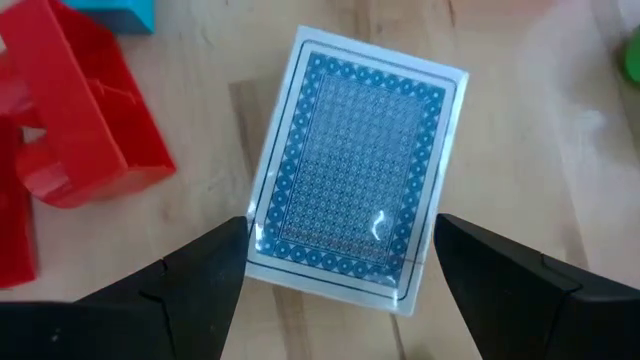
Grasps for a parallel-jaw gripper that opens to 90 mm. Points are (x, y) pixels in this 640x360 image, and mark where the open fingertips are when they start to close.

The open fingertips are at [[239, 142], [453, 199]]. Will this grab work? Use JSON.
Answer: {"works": true}

